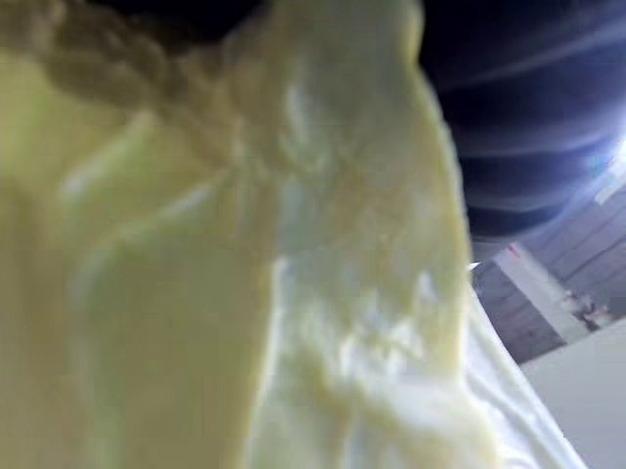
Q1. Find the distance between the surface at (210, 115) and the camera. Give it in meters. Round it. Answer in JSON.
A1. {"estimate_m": 0.07}

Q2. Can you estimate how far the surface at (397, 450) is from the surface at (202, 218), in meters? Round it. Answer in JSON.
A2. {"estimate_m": 0.06}

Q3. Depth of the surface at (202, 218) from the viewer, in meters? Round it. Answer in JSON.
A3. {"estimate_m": 0.06}

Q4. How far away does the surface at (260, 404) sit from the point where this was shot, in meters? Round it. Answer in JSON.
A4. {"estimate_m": 0.05}

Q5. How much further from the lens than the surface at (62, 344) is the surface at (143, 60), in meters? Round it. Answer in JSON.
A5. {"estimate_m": 0.02}

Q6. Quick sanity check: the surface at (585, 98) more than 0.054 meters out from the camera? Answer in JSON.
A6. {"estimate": true}

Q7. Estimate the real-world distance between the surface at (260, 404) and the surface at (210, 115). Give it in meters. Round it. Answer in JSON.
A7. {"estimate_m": 0.06}

